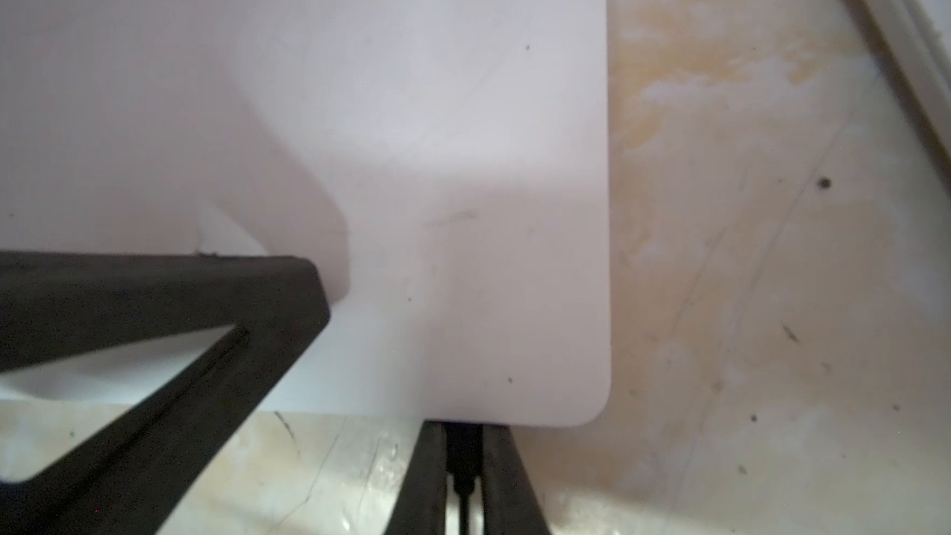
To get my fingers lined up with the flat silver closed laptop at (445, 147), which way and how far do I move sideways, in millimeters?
left: 4 millimeters
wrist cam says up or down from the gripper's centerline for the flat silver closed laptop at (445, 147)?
up
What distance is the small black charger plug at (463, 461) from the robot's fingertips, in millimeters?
around 4 millimeters
